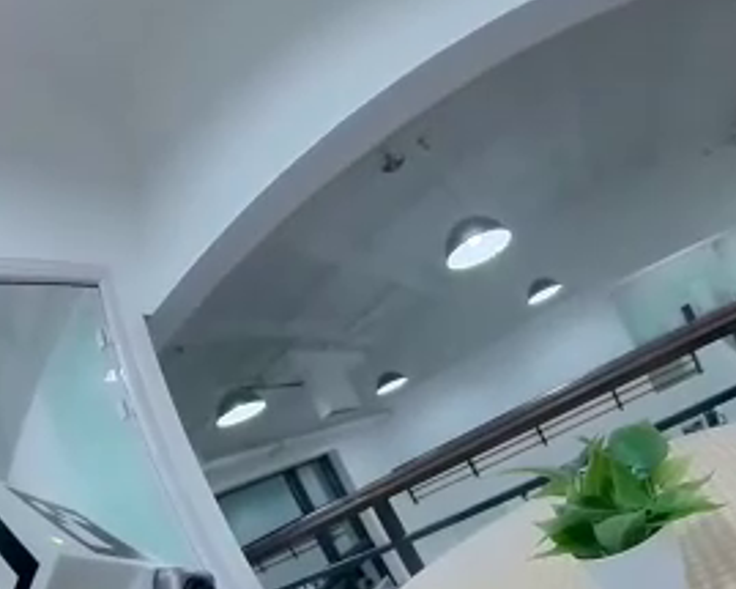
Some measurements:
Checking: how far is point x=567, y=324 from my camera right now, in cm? 501.8 cm
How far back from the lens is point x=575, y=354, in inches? 192.8 in
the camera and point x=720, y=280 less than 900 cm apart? Yes
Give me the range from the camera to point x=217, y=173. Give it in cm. 183.6 cm
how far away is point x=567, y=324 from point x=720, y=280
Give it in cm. 225.7 cm
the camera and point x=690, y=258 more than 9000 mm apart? No
